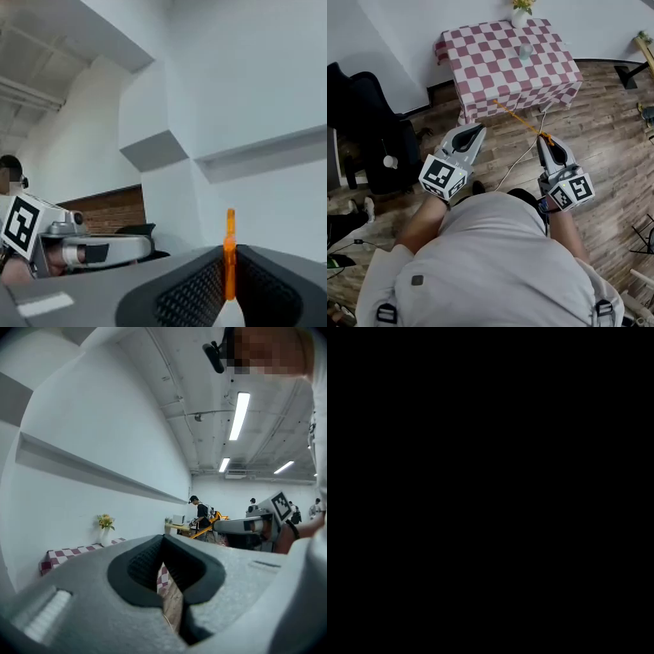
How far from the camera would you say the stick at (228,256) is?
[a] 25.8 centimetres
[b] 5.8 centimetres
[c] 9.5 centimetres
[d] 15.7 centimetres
c
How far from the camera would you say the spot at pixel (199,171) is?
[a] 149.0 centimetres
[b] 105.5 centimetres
b
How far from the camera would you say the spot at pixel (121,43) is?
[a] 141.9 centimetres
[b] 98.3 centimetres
b
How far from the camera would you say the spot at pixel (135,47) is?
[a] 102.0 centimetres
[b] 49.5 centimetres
a
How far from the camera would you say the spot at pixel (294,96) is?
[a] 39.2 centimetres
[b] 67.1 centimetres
b
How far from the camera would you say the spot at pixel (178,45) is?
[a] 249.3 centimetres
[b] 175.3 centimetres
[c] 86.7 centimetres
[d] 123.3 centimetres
d
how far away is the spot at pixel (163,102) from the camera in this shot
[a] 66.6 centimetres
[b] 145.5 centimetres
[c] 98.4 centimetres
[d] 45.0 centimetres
c
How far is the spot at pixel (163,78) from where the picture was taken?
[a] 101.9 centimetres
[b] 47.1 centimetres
a
